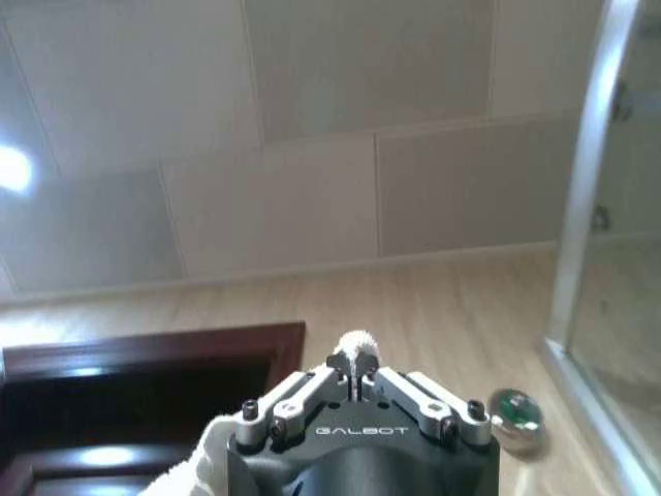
Tell me the distance from the camera to the spot at (486, 352). Tell me briefly.
Answer:
Looks like 71.3 centimetres.
From this vantage point, how far off is the spot at (138, 79)? Tell me briefly.
Answer:
About 86.4 centimetres from the camera.
The spot at (181, 433) and the spot at (89, 296): which one is nearer to the camera? Tell me briefly.
Answer:
Pretty sure it's the spot at (181, 433).
What distance separates the spot at (89, 296) from the spot at (315, 25)? Tell me briefly.
Answer:
About 96.0 centimetres.
Now determine: the spot at (48, 289) or the spot at (451, 383), which is farther from the camera? Tell me briefly.
Answer:
The spot at (48, 289) is farther.
Please estimate how far the spot at (451, 383) lies from the spot at (48, 289). Tell me briefly.
Answer:
Estimated: 126.7 centimetres.
is the spot at (315, 25) further away than 140 centimetres from cam
Answer:
no
dist the spot at (486, 352) to the spot at (181, 433)? Tell me briefly.
Answer:
I get 70.4 centimetres.
